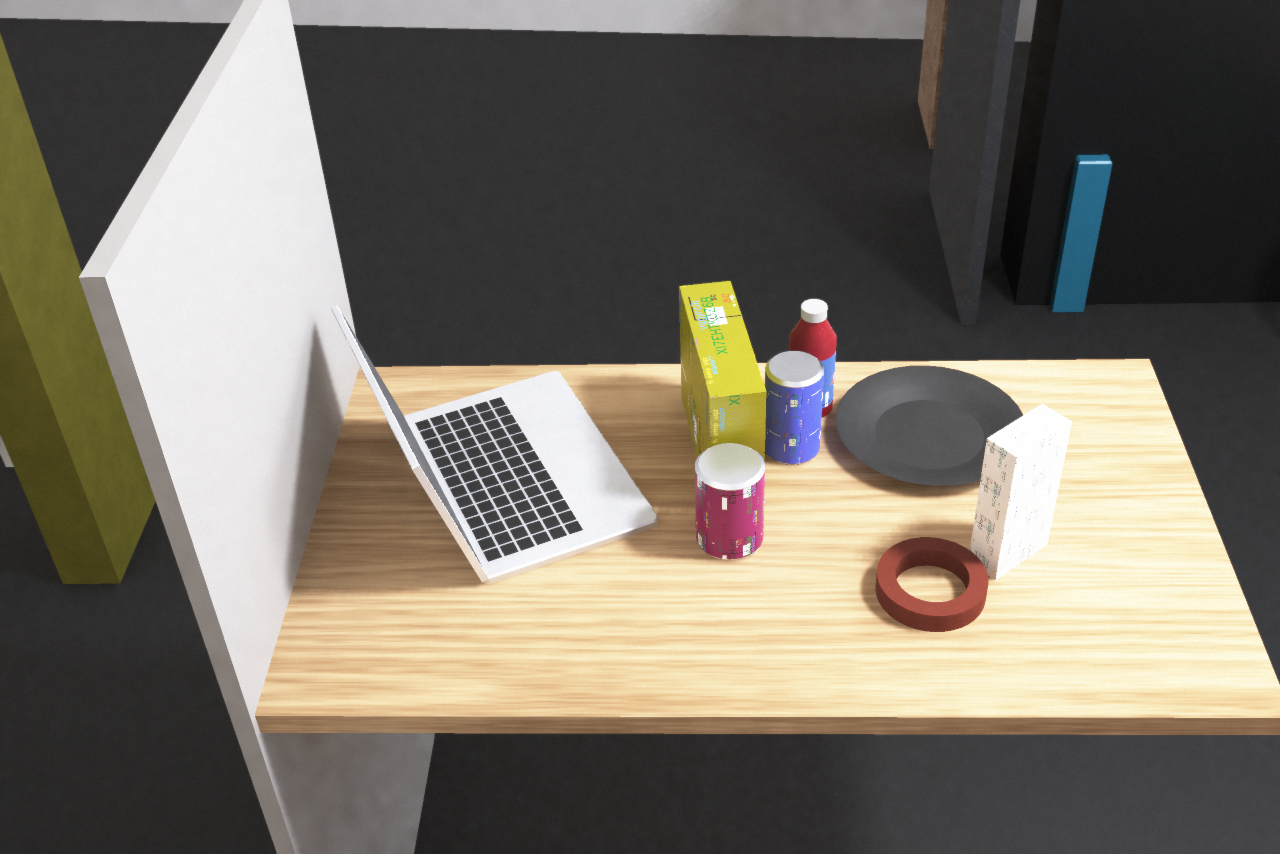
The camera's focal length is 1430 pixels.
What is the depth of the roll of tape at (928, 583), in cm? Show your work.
Actual size ~ 11.3 cm
Edge pixels: (876, 578), (987, 590)
Size in the image = sqrt((987 - 876)**2 + (590 - 578)**2) = 112 px
Depth = focal length * actual size / size in the image = 1430 * 11.3 / 112 = 144.3 cm
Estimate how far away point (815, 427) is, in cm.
163.9
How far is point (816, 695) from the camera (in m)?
1.402
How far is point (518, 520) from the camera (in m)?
1.592
